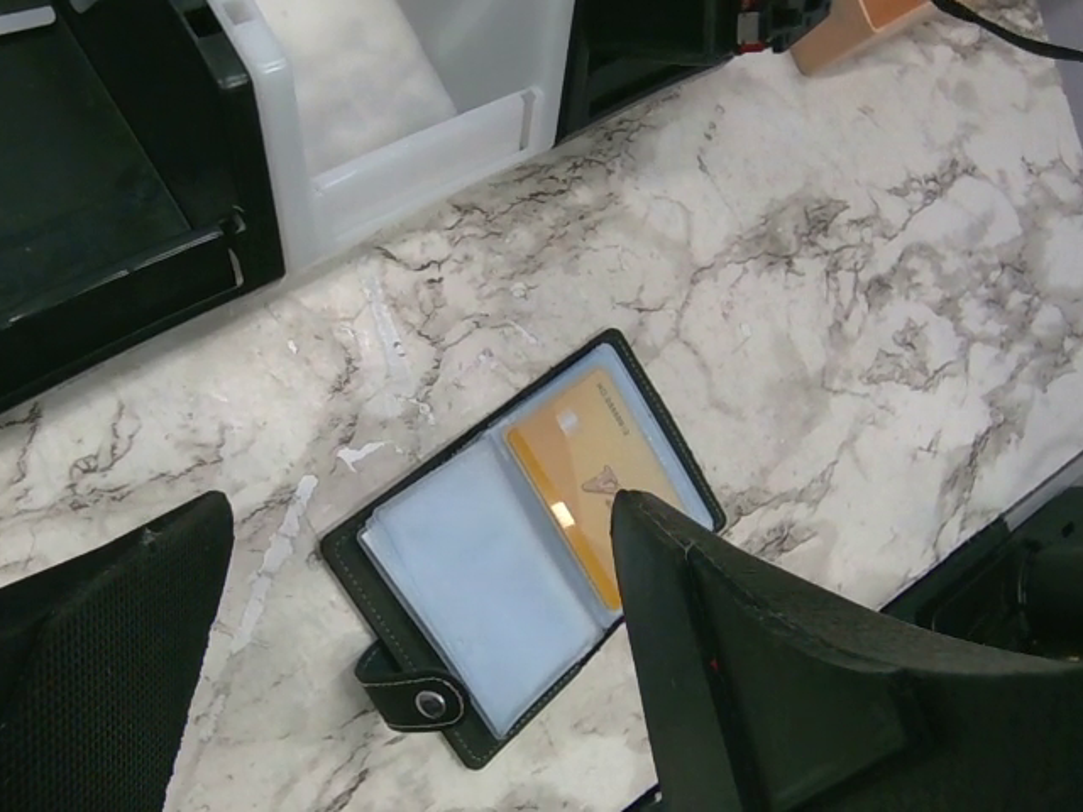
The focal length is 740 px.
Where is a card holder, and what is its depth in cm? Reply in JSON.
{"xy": [467, 582], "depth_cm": 26.5}
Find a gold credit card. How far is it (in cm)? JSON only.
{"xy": [582, 449], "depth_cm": 29.7}
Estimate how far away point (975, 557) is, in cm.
42.5
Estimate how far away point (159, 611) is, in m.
0.111
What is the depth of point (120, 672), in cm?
9.8
